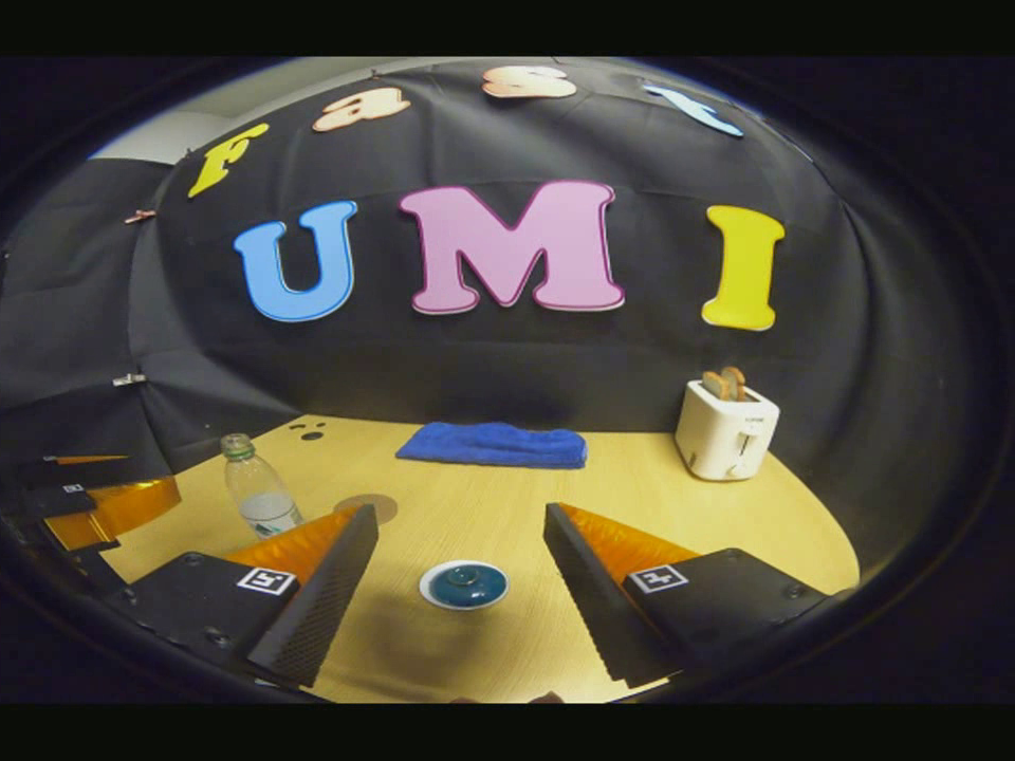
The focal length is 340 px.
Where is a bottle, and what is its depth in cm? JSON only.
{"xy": [258, 493], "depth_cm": 26.2}
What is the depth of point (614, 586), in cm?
7.4
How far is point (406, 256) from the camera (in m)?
0.580
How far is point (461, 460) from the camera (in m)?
0.592
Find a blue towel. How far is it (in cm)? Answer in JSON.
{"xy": [493, 442], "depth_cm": 62.0}
